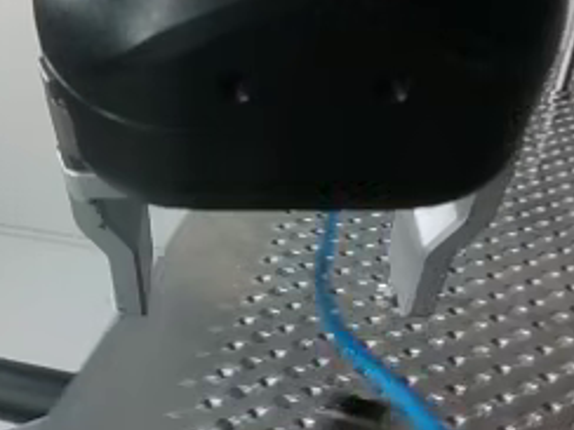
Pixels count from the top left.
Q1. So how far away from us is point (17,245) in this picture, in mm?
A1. 1677 millimetres or so.

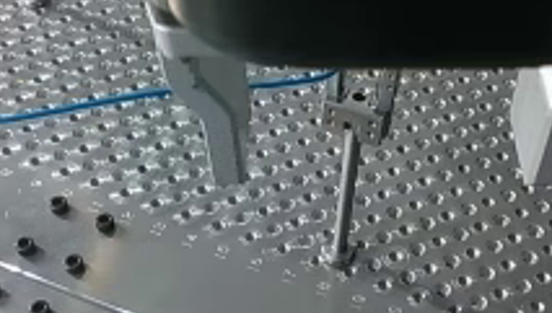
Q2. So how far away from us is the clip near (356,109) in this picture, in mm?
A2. 346 millimetres or so.

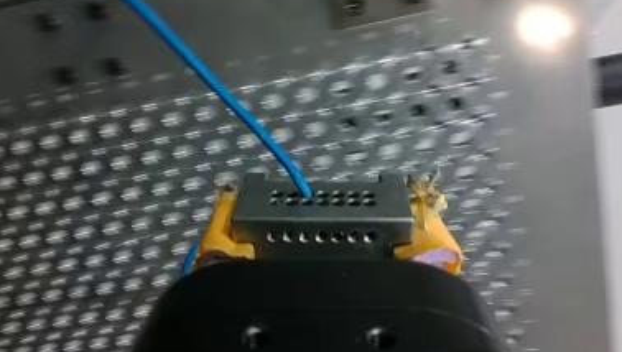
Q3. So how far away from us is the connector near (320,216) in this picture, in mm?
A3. 119 millimetres or so.

